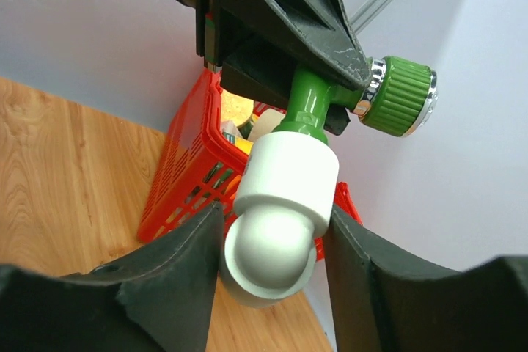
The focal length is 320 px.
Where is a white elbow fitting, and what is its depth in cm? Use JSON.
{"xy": [283, 202], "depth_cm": 11.7}
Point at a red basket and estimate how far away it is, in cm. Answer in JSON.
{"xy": [199, 152], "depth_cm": 38.7}
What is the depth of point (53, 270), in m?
0.368
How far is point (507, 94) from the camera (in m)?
0.595
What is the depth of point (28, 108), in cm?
49.8
